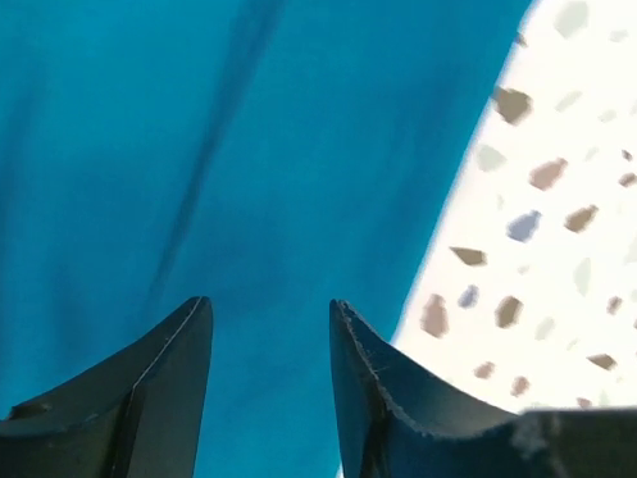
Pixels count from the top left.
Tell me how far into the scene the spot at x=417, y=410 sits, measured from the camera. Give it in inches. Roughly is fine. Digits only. 3
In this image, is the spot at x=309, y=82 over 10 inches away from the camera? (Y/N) N
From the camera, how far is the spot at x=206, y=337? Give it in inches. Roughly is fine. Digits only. 5
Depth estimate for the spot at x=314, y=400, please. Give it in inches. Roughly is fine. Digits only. 9
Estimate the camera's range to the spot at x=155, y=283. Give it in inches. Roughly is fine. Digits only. 7
